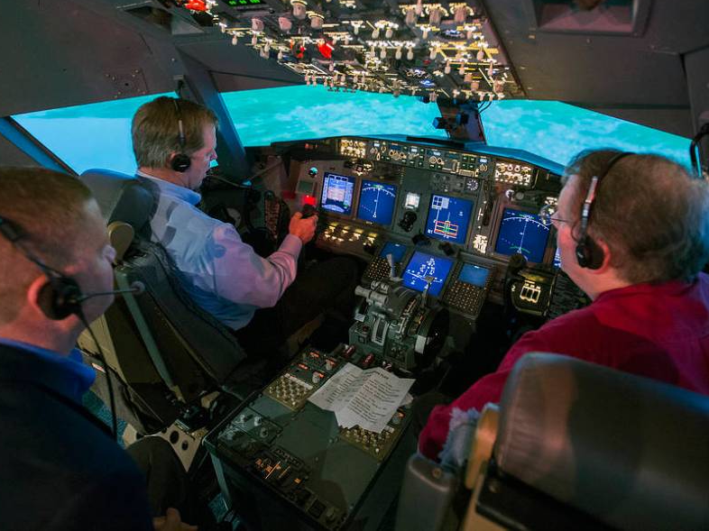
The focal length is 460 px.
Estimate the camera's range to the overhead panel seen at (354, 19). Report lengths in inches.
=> Approximately 35 in.
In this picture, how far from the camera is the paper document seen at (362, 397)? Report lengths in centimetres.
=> Roughly 91 cm.
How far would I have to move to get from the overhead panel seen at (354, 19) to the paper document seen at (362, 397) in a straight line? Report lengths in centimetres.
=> It comes to 73 cm.
